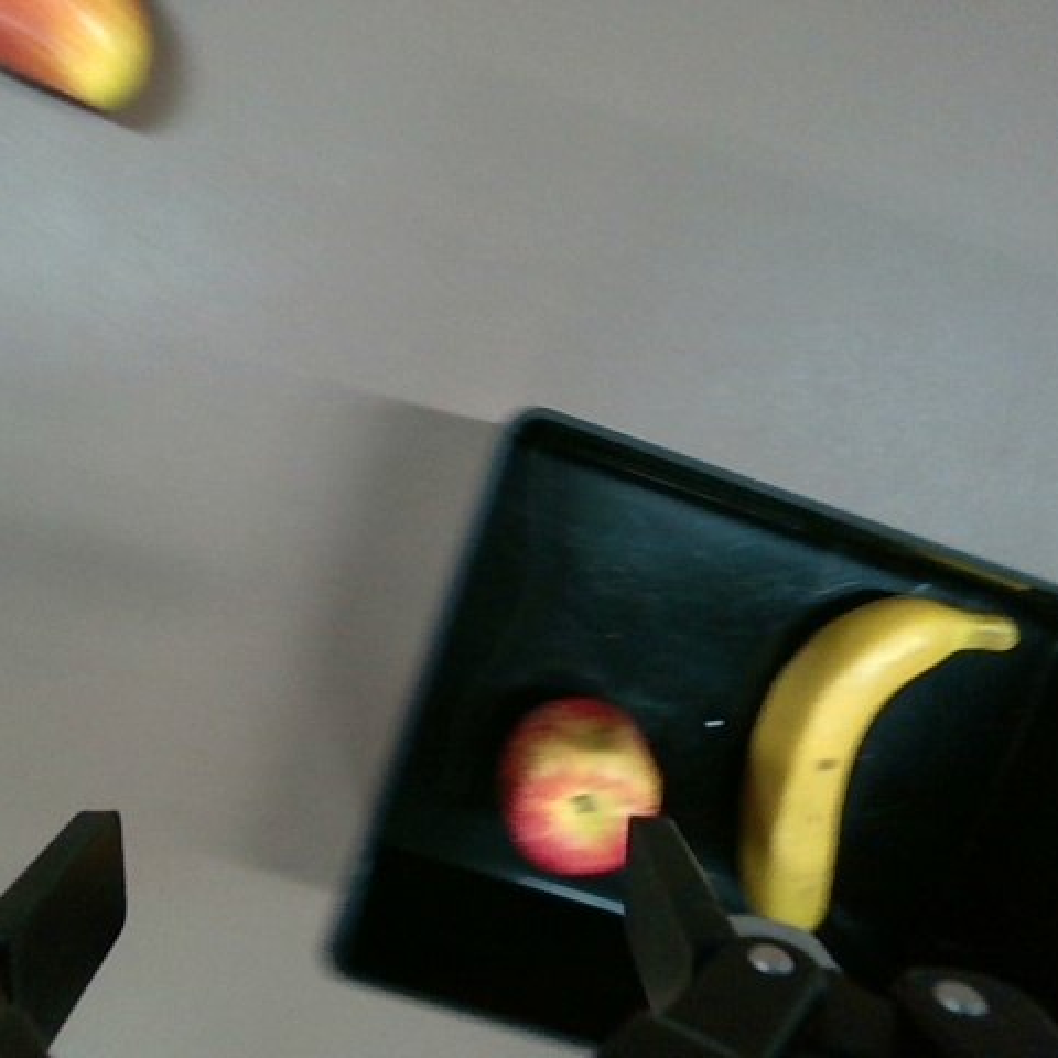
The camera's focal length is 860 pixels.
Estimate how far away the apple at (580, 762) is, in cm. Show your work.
True size ≈ 7.7 cm
Edge pixels: (580, 697), (580, 873)
Size in pixels = 873 - 697 = 176 px
Distance from the camera = focal length · true size / size in pixels = 860 · 7.7 / 176 = 37.6 cm
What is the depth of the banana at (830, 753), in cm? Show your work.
True size ≈ 16.3 cm
Edge pixels: (742, 880), (936, 602)
Size in pixels = √((936 - 742)² + (880 - 602)²) = 339 px
Distance from the camera = focal length · true size / size in pixels = 860 · 16.3 / 339 = 41.4 cm
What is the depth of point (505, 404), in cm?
40.6
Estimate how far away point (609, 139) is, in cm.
38.5
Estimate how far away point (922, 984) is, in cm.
9.9
